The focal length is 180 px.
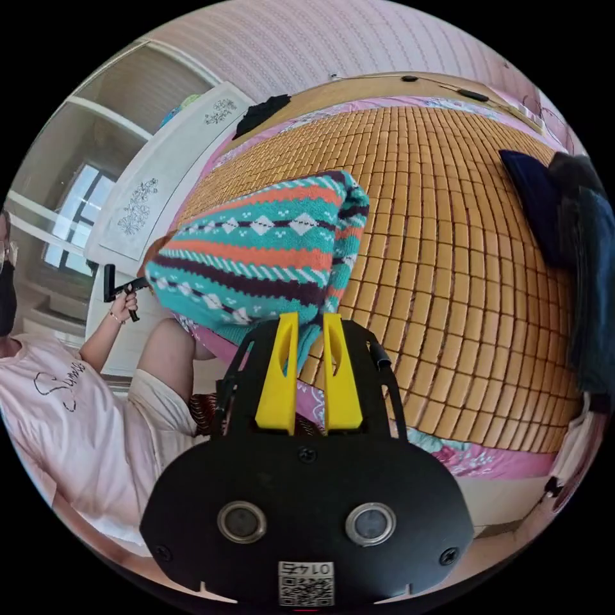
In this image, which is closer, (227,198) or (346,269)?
(346,269)

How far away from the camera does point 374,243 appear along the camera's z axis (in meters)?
0.244

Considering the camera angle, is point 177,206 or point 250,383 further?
point 177,206

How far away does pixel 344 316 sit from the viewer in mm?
242

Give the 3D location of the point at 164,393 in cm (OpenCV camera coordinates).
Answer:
(-37.4, 20.3, 34.8)

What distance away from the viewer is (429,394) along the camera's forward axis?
0.559 ft

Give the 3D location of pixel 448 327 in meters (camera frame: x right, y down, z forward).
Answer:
(0.164, 0.016, 0.177)

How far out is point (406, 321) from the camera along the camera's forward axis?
0.203 metres

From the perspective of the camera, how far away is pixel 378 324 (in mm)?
218

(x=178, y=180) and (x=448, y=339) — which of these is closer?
(x=448, y=339)

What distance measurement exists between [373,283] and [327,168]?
1.045 feet

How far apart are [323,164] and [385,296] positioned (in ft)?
1.201

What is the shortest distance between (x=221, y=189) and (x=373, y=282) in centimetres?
76.1

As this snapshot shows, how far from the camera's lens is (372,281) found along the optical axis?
23.4 cm

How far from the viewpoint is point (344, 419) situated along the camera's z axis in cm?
6.0

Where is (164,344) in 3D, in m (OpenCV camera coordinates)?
(-0.459, 0.096, 0.458)

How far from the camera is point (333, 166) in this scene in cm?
33.1

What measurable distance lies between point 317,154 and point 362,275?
402 mm

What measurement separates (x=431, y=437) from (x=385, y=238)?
0.892 feet

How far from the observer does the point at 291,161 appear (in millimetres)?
416

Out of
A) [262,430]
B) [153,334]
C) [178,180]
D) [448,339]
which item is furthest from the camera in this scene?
[178,180]

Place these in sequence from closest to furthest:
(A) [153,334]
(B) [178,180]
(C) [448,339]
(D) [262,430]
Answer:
1. (D) [262,430]
2. (C) [448,339]
3. (A) [153,334]
4. (B) [178,180]

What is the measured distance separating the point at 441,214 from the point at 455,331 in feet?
0.571
